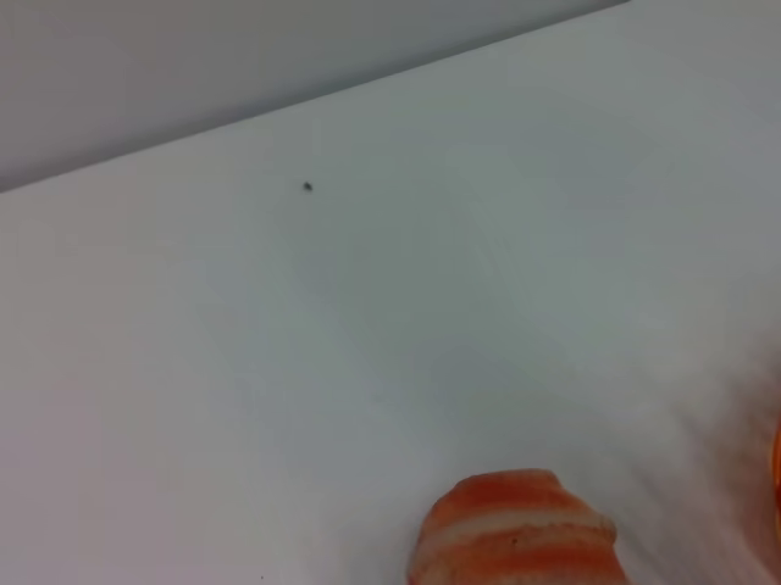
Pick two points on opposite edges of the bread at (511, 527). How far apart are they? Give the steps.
Real size ≈ 5.6 cm
Opposite edges: (421, 527), (614, 527)
Size in pixels = 614 - 421 = 193 px
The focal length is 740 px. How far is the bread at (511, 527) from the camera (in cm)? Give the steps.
Distance = focal length × real size / size in pixels = 740 × 5.6 / 193 = 21.5 cm
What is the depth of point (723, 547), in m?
0.251
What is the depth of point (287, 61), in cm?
36.6
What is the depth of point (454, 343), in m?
0.294
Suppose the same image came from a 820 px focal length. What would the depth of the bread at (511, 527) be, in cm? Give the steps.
Distance = focal length × real size / size in pixels = 820 × 5.6 / 193 = 23.8 cm
